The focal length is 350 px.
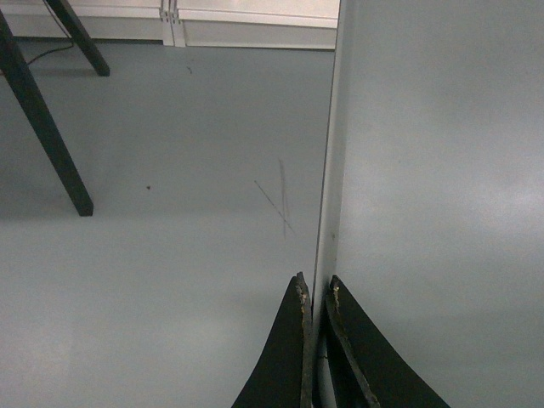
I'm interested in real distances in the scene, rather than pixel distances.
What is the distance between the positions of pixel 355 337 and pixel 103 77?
140.2cm

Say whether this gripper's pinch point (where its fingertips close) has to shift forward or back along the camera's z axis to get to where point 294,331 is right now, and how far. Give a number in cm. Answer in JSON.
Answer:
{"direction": "back", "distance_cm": 2.6}

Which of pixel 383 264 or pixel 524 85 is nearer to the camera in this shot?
pixel 383 264

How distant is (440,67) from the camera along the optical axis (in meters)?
0.13

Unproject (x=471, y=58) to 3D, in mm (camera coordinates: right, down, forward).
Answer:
(73, -59, 131)

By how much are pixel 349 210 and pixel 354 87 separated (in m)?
0.05

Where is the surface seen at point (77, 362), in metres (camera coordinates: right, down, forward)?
(-0.491, 0.370, 0.829)

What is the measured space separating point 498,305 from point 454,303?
0.02 m

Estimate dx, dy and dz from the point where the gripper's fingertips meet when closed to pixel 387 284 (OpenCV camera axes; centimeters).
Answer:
(2.4, 0.0, 0.5)

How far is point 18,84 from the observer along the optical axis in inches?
26.18

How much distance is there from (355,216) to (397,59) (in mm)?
65

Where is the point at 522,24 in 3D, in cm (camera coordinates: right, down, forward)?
(9.7, -7.5, 13.8)

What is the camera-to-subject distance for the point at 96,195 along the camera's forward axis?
1.02 metres

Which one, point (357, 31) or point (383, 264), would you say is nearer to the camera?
point (383, 264)

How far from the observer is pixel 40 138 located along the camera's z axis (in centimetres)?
79.0

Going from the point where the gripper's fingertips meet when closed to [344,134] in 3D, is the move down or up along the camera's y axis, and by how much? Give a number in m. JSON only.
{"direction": "up", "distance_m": 0.049}

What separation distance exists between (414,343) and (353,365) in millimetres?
50

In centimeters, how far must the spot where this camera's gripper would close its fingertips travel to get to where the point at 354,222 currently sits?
2.6

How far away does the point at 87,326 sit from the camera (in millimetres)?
865

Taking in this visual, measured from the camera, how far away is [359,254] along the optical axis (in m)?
0.11

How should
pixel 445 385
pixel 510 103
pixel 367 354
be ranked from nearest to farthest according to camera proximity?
1. pixel 367 354
2. pixel 445 385
3. pixel 510 103

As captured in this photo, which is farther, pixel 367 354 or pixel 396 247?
pixel 396 247

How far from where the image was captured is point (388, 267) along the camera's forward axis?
4.17 inches

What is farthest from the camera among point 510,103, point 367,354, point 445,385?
point 510,103

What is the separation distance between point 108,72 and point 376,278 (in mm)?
1387

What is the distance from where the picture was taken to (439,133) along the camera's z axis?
0.12 metres

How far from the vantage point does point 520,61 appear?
5.26 inches
